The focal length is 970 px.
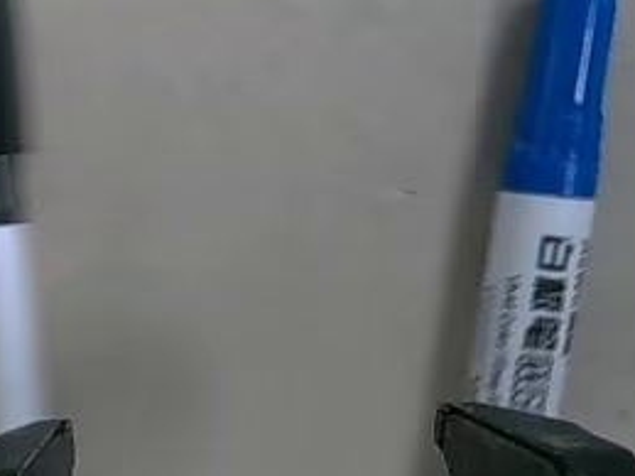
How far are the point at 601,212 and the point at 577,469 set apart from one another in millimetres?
80

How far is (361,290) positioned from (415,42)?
1.48 inches

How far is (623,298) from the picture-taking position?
0.515 feet

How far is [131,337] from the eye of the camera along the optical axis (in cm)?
14.9

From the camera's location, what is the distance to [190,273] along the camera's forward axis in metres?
0.149

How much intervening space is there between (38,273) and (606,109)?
8.8cm

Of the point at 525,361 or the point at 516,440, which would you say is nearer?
the point at 516,440

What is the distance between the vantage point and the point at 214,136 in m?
0.145

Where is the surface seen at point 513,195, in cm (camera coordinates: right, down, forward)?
(2.8, -0.6, 14.7)

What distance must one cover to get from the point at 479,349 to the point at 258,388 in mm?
34

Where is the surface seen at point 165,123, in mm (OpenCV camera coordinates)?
(-23, -17, 144)

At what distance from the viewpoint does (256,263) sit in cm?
15.0

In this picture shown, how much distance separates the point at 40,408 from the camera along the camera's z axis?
149 millimetres

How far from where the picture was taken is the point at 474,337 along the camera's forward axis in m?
0.157

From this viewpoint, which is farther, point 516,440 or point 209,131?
point 209,131

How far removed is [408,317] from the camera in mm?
155

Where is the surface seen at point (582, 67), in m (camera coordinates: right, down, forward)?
(0.036, -0.023, 0.143)

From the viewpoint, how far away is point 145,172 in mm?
144

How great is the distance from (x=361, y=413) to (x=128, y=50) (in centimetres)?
6.7

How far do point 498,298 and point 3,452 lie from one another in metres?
0.085
